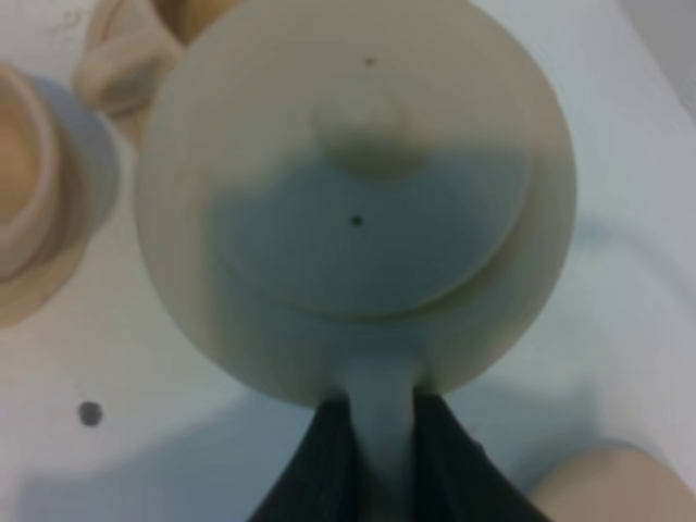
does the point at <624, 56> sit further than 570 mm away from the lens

Nope

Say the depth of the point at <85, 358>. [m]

0.183 m

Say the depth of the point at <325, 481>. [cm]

8.8 cm

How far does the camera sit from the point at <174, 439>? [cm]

18.9 cm

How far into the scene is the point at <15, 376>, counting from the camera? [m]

0.175 m

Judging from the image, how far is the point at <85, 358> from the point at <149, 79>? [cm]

7.9 cm

